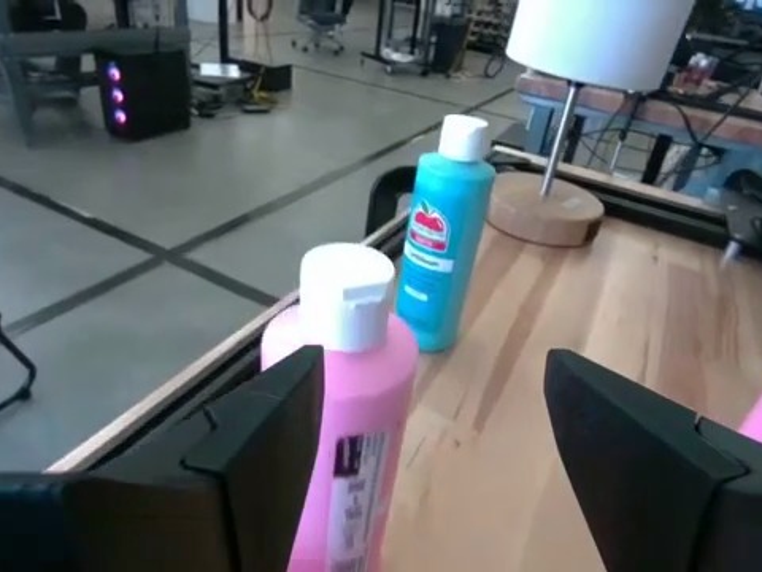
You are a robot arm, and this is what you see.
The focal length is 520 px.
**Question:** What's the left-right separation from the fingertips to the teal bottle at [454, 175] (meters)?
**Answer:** 0.024 meters to the right, roughly.

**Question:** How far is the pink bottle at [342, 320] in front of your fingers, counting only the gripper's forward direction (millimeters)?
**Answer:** Still 36 millimeters.

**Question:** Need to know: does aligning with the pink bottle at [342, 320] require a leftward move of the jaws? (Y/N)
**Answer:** Y

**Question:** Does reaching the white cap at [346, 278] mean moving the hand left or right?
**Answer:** Left.

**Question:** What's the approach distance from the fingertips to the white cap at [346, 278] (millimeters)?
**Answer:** Around 38 millimeters to go.

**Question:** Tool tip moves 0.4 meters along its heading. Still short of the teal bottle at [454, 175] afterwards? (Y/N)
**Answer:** N

